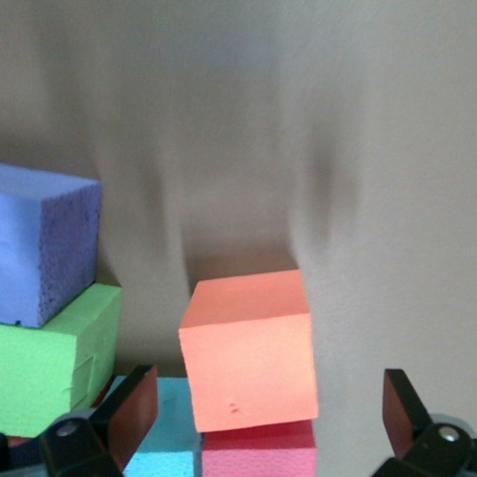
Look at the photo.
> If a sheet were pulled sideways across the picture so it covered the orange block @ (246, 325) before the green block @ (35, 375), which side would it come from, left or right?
right
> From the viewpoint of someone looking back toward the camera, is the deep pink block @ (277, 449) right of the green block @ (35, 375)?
no
